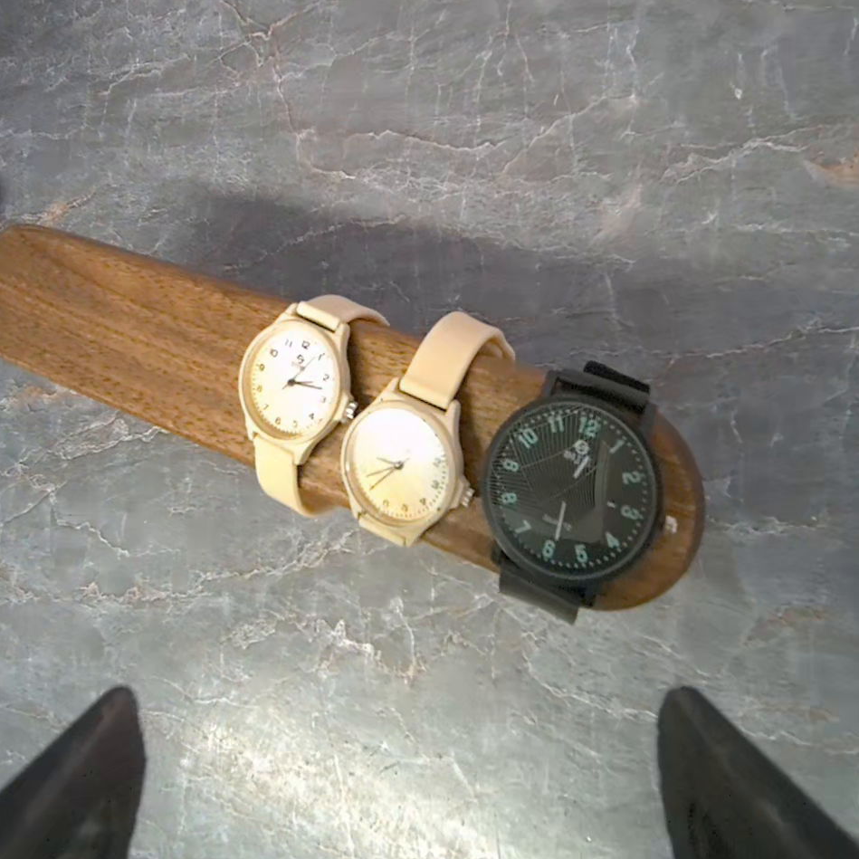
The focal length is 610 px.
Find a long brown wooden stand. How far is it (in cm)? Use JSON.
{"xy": [121, 326], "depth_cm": 19.9}
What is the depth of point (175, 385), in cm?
19.0
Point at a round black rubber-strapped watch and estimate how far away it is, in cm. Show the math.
Position in the image: (574, 473)
Edge pixels: (483, 499), (661, 485)
Apparent size = √((661 - 483)² + (499 - 485)²) = 179 px
Real size ≈ 3.9 cm
Depth = focal length × real size / apparent size = 610 × 3.9 / 179 = 13.3 cm
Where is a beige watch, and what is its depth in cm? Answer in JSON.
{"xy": [296, 394], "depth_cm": 16.5}
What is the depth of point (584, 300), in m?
0.236
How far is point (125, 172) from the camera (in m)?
0.333
